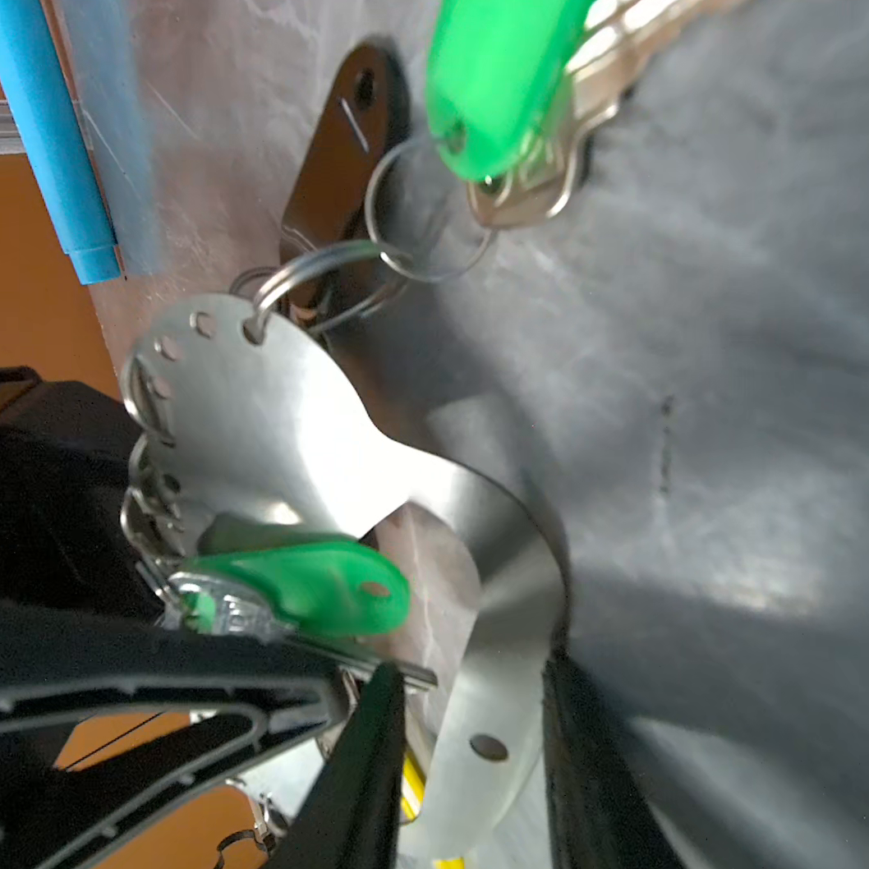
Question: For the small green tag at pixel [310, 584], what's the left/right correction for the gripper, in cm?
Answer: 2.8 cm left

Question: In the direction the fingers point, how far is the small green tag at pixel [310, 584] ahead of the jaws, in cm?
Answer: Approx. 1.0 cm

